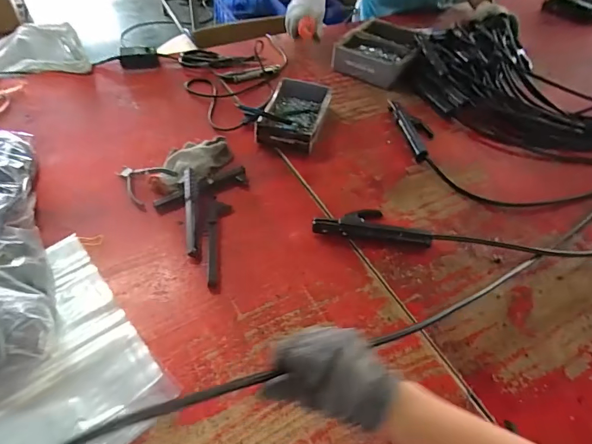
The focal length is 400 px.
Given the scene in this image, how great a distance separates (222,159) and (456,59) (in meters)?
0.661

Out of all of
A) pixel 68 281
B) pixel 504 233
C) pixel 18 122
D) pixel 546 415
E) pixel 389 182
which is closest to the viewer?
pixel 546 415

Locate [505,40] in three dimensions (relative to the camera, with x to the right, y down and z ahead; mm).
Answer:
(571, -494, 1101)

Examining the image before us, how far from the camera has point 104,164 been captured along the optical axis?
799mm

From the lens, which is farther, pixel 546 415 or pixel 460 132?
pixel 460 132

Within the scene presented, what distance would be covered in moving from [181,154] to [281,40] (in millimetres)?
621

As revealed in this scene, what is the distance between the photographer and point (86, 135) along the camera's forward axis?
867mm

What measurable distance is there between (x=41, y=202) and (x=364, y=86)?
2.531ft

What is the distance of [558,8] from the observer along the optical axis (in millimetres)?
1448

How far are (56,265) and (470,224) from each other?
0.690 metres

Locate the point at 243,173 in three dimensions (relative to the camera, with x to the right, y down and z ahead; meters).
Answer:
(-0.102, -0.095, 0.788)

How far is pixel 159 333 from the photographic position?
566 millimetres

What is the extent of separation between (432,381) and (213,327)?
0.306 metres

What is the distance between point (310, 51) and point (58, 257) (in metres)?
0.885

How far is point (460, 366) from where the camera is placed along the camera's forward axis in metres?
0.550

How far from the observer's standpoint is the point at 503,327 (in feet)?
1.940

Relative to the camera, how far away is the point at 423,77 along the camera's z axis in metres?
1.018

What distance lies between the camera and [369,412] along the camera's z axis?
0.352 meters

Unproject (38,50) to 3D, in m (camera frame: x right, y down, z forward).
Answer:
(-0.675, -0.449, 1.061)

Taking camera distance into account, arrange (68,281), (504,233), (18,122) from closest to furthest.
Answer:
(68,281), (504,233), (18,122)

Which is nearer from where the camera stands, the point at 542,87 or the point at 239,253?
the point at 239,253

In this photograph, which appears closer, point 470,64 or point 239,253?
point 239,253

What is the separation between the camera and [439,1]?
1415 millimetres
